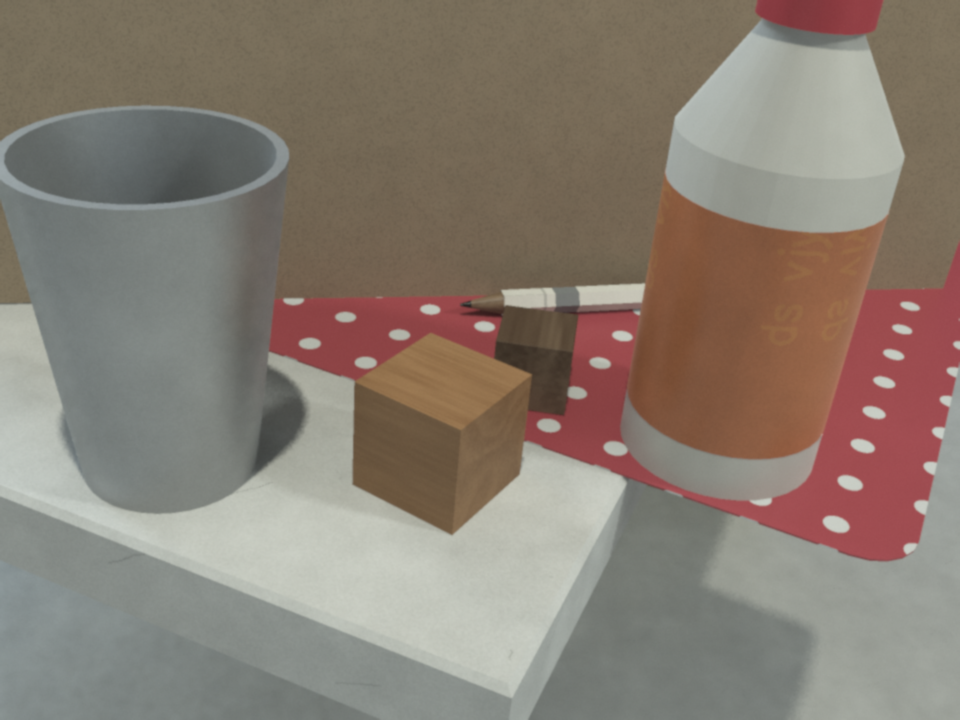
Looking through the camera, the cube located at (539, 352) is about 0.334 metres away.
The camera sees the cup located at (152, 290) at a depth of 0.246 metres.
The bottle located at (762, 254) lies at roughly 0.274 metres from the camera.
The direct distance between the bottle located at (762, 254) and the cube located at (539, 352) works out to 0.084 metres.
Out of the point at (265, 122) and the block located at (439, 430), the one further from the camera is the point at (265, 122).
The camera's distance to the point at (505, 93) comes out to 0.370 metres.
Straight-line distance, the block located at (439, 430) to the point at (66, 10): 0.180 metres.
